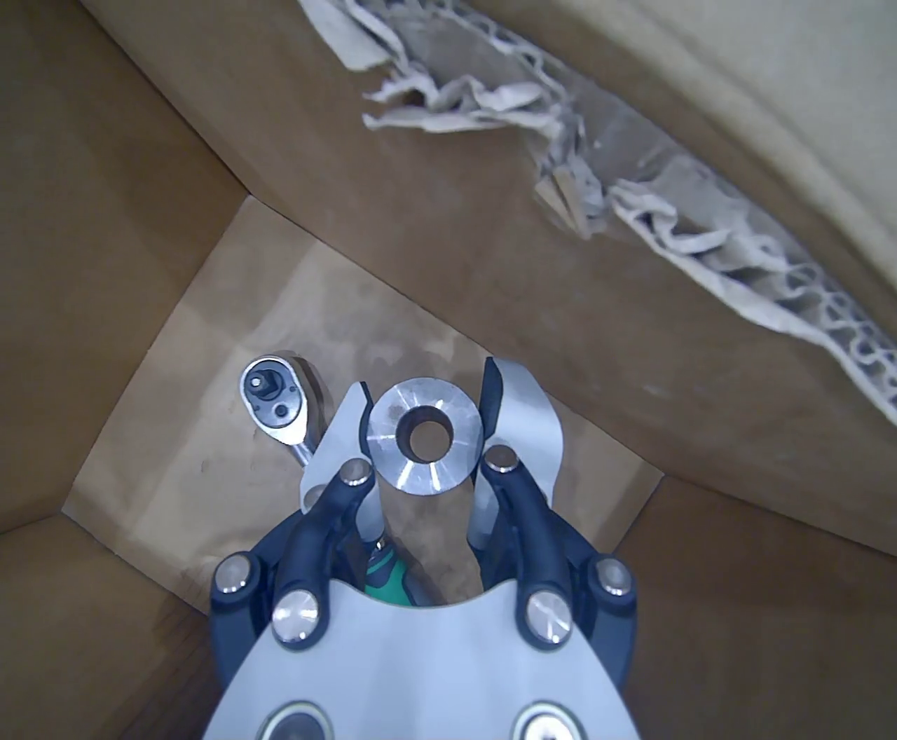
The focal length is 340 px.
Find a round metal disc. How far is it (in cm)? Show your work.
Pixel: (412, 401)
Endpoints: (425, 378), (425, 495)
Span in pixels = 495 - 378 = 117 px
Real span ≈ 3.6 cm
Distance = focal length × real span / span in pixels = 340 × 3.6 / 117 = 10.5 cm
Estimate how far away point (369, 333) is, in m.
0.185
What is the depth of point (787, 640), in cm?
10.6
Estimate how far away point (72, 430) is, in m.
0.164
